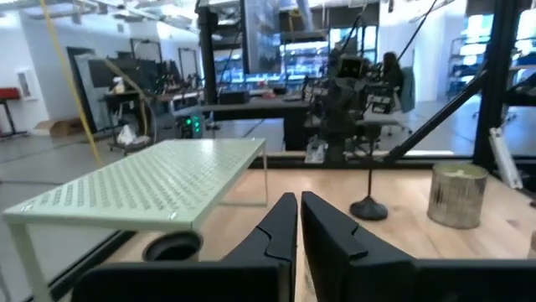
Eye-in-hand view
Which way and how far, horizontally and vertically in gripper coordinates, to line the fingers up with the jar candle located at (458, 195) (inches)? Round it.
right: 11 inches; down: 6 inches
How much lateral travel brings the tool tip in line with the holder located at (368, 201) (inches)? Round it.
right: 7 inches
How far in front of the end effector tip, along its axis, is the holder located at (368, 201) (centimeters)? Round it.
35 centimeters
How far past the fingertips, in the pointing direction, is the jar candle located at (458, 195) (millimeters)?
283 millimeters
